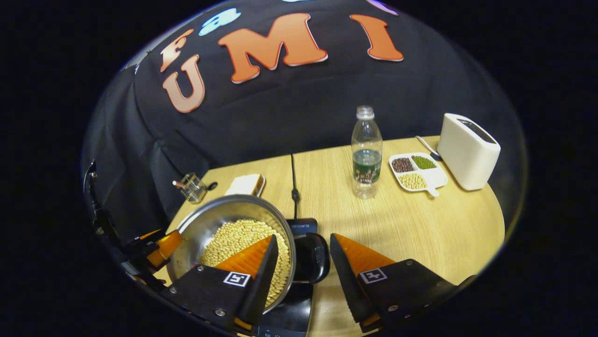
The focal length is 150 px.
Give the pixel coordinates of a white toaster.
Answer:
[466,151]

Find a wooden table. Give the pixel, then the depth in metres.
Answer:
[420, 229], 0.173 metres

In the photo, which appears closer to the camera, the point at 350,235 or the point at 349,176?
the point at 350,235

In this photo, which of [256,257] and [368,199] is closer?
[256,257]

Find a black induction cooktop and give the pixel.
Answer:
(292, 309)

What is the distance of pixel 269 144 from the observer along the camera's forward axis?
0.575 meters

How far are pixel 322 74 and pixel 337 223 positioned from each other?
467 millimetres

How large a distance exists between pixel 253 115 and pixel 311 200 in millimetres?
405

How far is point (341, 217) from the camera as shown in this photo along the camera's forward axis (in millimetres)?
245

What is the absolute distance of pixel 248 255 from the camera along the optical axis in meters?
0.096

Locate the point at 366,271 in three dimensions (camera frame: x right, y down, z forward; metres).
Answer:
(0.040, 0.067, 0.065)

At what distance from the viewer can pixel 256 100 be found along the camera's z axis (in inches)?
17.78

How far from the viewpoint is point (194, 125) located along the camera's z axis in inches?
19.16

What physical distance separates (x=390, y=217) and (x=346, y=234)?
0.085m

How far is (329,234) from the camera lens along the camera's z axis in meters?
0.226

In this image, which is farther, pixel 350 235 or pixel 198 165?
pixel 198 165

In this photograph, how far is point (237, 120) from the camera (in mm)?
507

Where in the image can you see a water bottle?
(366, 152)

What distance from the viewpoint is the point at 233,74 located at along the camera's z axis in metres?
0.369

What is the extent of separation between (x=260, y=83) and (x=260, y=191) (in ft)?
1.288

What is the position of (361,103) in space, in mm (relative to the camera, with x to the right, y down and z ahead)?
(216, -271, 440)
